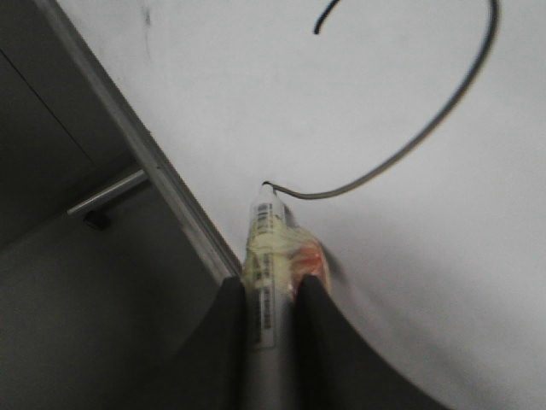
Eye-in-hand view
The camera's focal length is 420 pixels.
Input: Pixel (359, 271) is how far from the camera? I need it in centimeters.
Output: 16.7
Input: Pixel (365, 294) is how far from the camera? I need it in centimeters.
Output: 16.6
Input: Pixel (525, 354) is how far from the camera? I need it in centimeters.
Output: 12.9
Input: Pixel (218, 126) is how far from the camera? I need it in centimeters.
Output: 22.0
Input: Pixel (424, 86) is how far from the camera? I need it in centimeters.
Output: 14.6
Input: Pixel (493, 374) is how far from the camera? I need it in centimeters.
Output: 13.6
